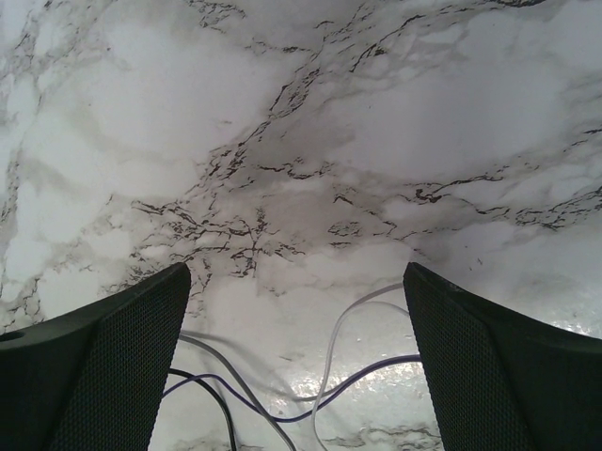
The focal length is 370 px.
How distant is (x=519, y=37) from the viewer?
12.2 cm

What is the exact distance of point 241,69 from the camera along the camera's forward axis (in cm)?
15.8

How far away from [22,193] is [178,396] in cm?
15.9

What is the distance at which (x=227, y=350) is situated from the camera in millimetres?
200

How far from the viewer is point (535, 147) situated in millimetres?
128

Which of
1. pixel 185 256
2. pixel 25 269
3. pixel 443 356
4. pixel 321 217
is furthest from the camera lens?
pixel 25 269

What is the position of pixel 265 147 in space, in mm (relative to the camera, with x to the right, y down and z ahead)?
(-16, -36, 163)

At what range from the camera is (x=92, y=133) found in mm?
196

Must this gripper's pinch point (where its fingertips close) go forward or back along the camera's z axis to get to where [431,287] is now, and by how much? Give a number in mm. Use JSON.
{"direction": "back", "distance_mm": 27}

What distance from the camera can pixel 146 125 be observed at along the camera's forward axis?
18.3 cm

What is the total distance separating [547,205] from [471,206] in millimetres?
25

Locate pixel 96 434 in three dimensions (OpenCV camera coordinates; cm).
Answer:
(-4.7, 4.8, 8.4)

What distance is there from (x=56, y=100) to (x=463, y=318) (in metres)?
0.224

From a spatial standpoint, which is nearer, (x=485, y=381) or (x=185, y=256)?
(x=485, y=381)

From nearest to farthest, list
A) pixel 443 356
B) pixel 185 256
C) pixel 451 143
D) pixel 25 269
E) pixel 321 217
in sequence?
1. pixel 443 356
2. pixel 451 143
3. pixel 321 217
4. pixel 185 256
5. pixel 25 269

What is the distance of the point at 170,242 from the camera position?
195 mm

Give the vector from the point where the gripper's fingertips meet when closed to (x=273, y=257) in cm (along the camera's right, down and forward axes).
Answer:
(-0.8, -0.4, 2.7)

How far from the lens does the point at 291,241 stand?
0.558 feet

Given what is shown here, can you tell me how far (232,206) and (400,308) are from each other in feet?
0.294

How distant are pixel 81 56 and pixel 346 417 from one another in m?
0.226

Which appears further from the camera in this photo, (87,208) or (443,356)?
(87,208)

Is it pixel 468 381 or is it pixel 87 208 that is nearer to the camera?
pixel 468 381

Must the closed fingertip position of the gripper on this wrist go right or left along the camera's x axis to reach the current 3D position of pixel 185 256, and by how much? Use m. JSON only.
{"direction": "left", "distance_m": 0.056}

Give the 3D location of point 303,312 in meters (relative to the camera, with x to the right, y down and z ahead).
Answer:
(0.000, 0.041, 0.177)

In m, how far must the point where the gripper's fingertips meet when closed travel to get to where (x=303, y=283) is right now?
0.026

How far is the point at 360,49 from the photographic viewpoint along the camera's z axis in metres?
0.140

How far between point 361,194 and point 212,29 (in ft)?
0.315
